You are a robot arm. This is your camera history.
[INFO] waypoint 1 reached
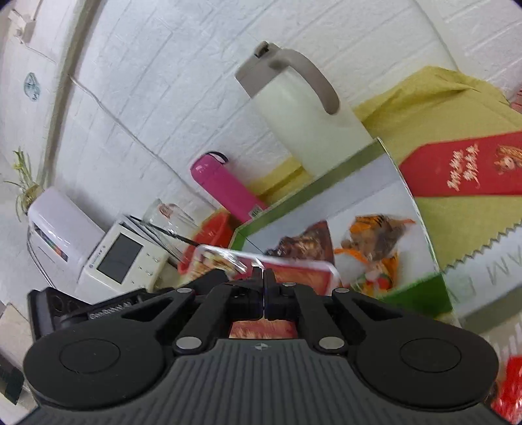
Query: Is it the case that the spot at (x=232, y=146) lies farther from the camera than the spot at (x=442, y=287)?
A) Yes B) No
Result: A)
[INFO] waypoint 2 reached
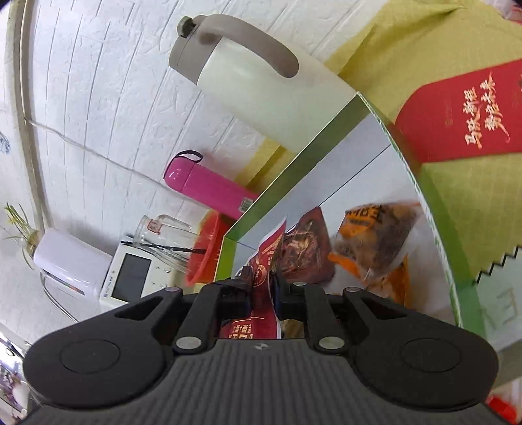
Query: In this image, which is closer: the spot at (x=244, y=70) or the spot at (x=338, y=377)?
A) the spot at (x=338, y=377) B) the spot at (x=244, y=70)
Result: A)
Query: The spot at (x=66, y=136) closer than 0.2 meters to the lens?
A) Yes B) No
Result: B)
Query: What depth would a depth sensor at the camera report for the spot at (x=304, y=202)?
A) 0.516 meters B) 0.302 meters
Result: B)
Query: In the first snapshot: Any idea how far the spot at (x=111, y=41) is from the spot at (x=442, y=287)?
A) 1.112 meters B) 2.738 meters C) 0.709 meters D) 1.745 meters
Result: C)
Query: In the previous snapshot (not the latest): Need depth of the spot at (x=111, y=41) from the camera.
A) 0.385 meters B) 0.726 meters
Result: A)
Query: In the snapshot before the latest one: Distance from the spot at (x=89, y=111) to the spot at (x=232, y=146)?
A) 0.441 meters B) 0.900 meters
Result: A)
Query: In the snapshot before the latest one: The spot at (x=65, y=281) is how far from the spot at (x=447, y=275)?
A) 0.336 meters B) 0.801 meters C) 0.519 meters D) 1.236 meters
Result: D)
